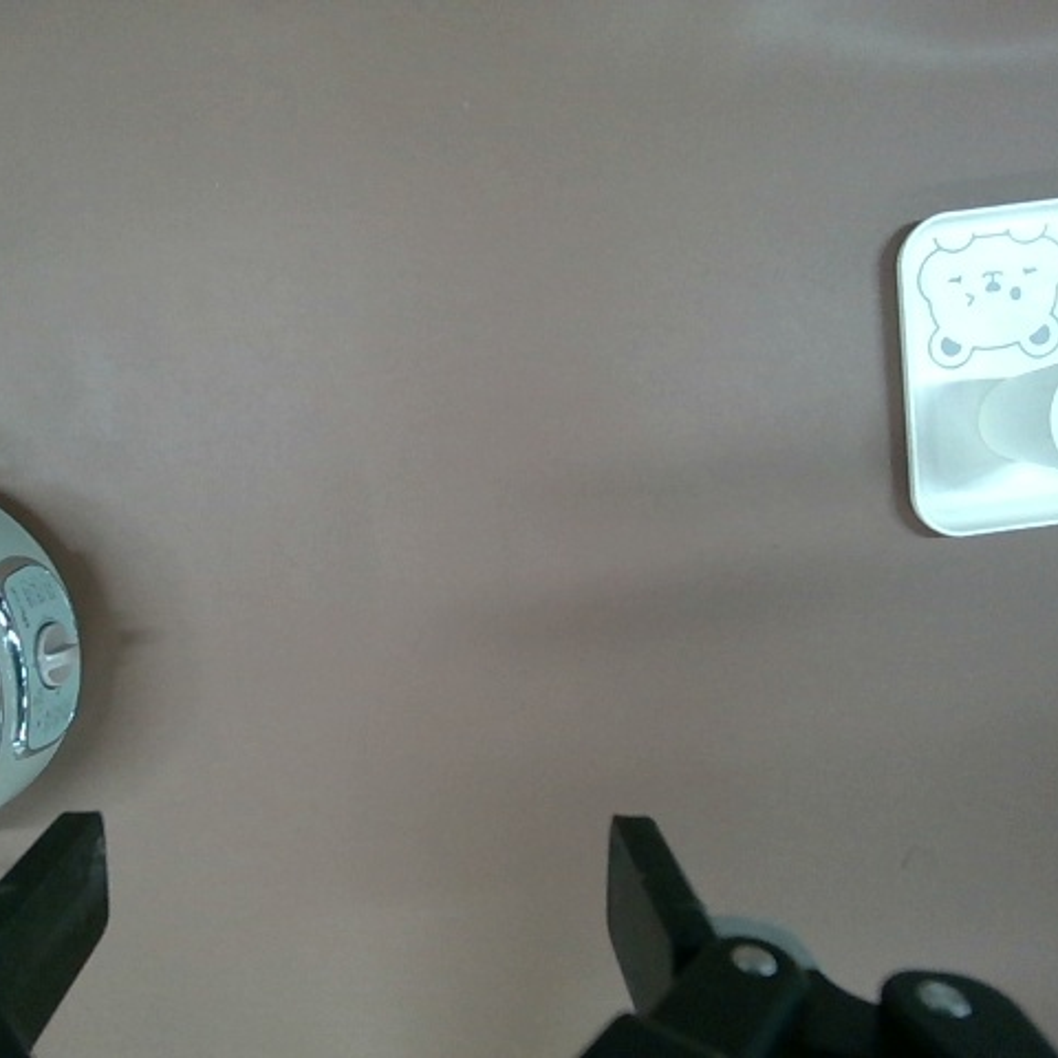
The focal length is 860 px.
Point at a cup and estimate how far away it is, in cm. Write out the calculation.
Pixel: (1043, 417)
Edge pixels: (1043, 369), (1043, 463)
Apparent span = 463 - 369 = 94 px
True span ≈ 6.4 cm
Depth = focal length × true span / apparent span = 860 × 6.4 / 94 = 58.6 cm
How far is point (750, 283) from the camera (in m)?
0.586
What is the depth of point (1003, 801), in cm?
62.4
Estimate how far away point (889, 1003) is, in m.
0.097
